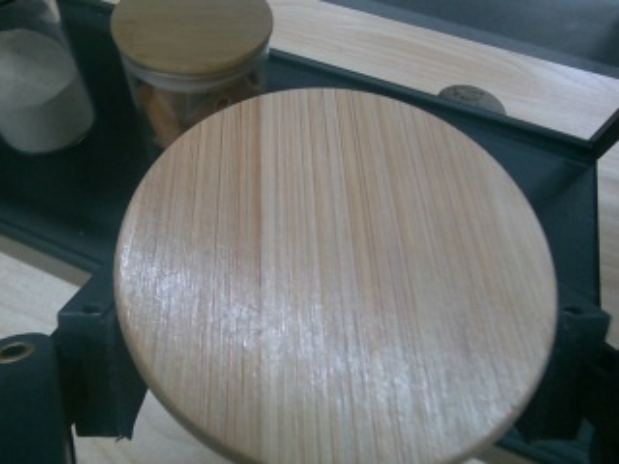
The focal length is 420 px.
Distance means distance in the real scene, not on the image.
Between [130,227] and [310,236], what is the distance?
27 mm

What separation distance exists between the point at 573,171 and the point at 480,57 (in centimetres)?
13.2

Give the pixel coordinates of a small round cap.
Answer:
[471, 95]

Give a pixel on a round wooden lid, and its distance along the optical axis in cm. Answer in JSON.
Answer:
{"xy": [335, 269], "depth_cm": 5.9}

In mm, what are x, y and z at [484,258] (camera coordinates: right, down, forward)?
(25, 4, 62)

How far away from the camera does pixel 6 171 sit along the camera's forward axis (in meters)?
0.223

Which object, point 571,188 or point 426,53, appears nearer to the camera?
point 571,188

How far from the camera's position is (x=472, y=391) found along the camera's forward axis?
53 millimetres

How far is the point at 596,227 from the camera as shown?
25.1 centimetres

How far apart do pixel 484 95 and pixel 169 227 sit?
1.050 ft

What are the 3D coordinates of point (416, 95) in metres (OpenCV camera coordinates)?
(0.070, -0.090, 0.286)

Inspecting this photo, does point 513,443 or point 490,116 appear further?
point 490,116

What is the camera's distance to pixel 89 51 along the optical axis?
0.284m

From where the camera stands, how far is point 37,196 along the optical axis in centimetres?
21.7

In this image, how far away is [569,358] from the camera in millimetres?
77

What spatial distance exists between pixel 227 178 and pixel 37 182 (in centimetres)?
21.0

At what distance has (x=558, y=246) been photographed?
0.240 metres

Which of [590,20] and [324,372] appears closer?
[324,372]

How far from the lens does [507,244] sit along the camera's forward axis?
63mm
